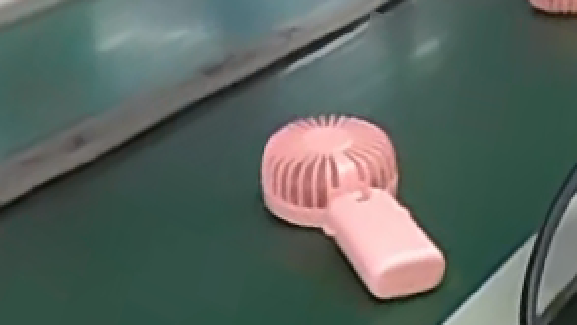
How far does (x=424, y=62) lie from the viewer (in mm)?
1245

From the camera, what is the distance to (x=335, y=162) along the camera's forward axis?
2.292 ft

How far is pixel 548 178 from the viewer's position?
138.9 cm

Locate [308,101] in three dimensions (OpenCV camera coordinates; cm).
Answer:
(2.4, -7.3, 134.6)

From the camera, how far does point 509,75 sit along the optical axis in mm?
1231

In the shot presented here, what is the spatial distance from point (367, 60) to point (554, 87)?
0.208 m

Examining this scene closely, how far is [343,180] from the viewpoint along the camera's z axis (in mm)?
691

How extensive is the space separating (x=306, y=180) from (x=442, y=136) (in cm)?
68.3

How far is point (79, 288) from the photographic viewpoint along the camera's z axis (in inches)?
32.06

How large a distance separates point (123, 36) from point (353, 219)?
3.179 ft

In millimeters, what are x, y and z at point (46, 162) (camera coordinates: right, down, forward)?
(-170, 0, 786)

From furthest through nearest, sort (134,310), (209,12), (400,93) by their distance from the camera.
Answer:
(209,12)
(400,93)
(134,310)

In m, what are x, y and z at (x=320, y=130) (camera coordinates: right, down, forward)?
(0.020, -0.020, 0.715)

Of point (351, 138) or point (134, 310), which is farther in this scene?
point (134, 310)

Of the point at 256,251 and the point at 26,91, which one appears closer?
the point at 256,251

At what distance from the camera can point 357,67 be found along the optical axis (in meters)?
1.272

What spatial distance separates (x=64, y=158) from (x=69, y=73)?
0.844 meters

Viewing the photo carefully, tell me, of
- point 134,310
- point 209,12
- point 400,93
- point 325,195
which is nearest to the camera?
point 325,195

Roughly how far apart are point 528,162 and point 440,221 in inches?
6.26

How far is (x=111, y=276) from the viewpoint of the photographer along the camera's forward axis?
82.3 cm

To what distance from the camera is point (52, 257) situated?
31.71 inches

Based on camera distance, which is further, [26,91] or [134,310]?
[26,91]

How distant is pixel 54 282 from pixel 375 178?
0.859 feet
